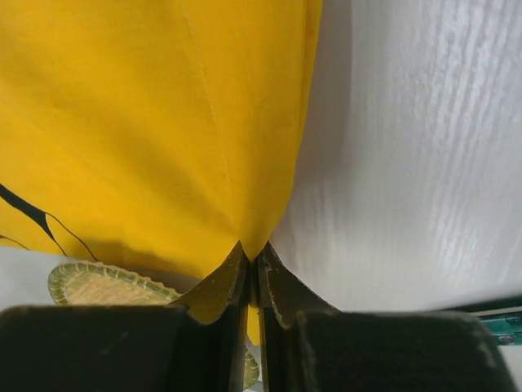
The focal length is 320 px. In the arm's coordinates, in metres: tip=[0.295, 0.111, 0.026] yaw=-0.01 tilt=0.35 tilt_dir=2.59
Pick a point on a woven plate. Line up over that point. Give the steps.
Woven plate: at (80, 282)
Where the gripper would land: (259, 226)
Offset right in the image ≈ -0.139 m
Offset up in the image ≈ -0.092 m
Image right, in the arm's axes = (cos(yaw), sin(yaw)) = (cos(-0.01), sin(-0.01)) = (1.000, -0.010)
Image up, in the arm's axes = (-sin(yaw), cos(yaw)) = (0.010, 1.000)
Move = offset right × image right + offset up × image up = -0.139 × (1.000, -0.010) + (-0.092) × (0.010, 1.000) = (-0.140, -0.091) m
New position = tip + move = (0.295, 0.111) + (-0.140, -0.091) = (0.155, 0.020) m
Distance to move = √((-0.140)² + (-0.091)²) = 0.167 m
Already lined up (within 0.02 m)? 0.167 ≥ 0.02, so no
